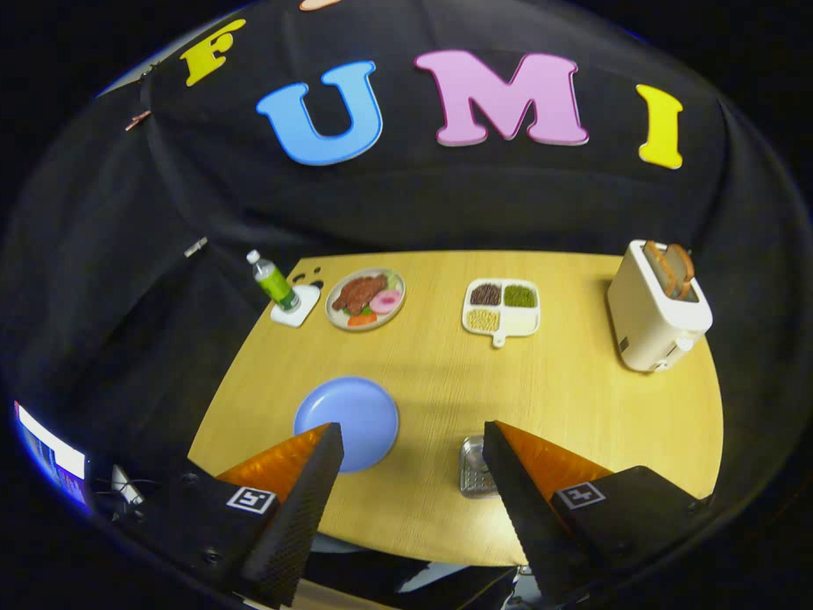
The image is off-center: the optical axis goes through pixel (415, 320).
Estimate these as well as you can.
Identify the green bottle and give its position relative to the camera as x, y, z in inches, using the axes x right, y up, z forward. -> [-13.7, 4.3, 25.2]
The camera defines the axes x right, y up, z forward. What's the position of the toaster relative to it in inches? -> [14.0, 0.7, 12.1]
